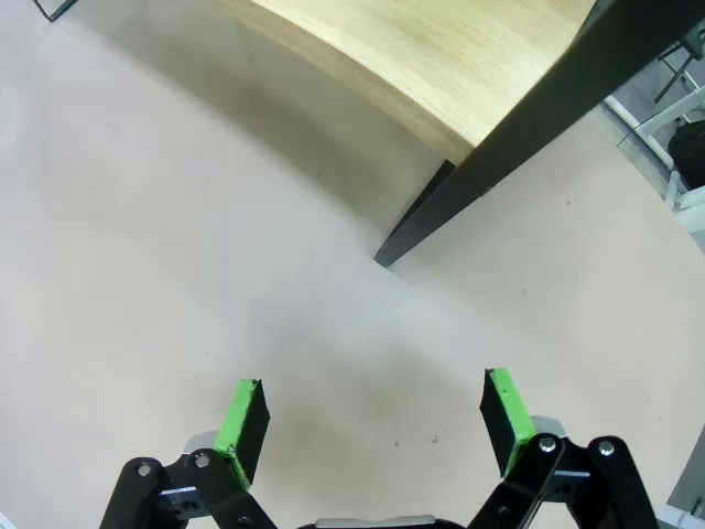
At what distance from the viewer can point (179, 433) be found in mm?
231

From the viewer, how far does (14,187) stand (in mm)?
270

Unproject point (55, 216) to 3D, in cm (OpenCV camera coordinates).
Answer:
(-23.3, -4.8, 26.2)

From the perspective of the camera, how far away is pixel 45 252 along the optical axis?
257mm

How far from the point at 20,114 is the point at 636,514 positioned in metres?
0.51

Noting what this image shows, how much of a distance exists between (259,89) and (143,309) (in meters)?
0.18

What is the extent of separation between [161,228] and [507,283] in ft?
0.76

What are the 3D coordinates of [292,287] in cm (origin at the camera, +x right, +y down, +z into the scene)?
(-3.2, 0.7, 24.5)

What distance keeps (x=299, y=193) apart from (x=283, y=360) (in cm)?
10.7

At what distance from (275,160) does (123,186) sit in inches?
4.66

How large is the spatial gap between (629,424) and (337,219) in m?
0.25

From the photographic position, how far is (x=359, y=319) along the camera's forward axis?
24.1 centimetres

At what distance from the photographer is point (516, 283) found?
9.46 inches

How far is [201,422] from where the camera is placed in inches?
9.11

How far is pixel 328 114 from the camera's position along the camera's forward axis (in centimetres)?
26.5

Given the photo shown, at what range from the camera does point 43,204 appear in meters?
0.27

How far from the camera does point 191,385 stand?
236mm

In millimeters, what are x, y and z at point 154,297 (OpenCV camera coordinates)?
(-126, 14, 247)
